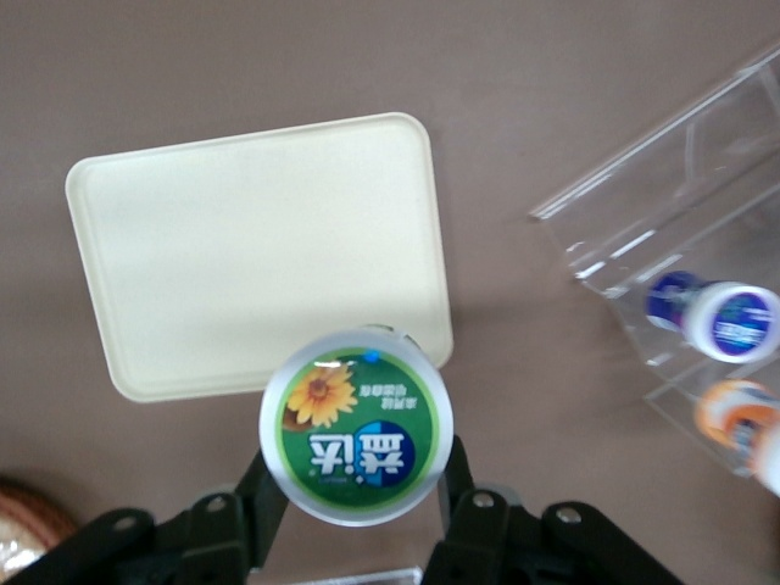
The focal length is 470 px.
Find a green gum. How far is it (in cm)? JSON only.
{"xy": [356, 428], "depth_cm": 13.3}
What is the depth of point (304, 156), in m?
0.474
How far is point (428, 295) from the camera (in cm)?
49.0
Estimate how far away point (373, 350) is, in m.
0.134
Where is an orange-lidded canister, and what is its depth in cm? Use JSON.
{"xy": [737, 414], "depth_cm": 31.2}
